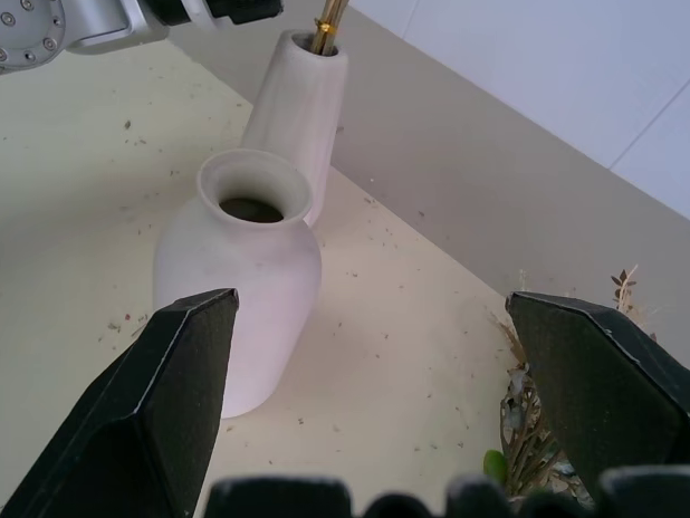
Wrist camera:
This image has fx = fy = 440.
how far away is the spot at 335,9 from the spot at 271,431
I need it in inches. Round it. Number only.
10

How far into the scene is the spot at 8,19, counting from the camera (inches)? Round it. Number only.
8

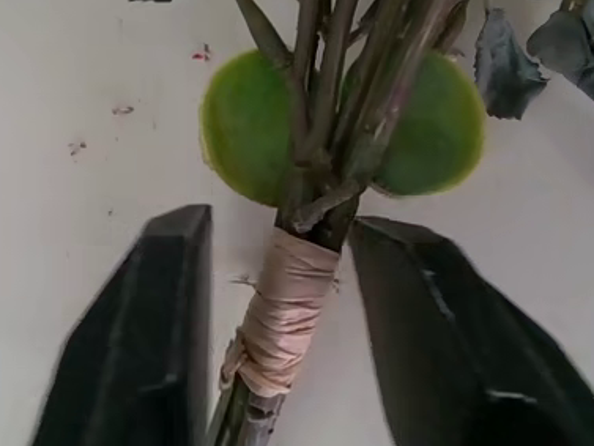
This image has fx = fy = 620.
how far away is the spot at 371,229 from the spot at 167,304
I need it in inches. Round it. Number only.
2

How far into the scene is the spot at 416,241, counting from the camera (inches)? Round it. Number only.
4

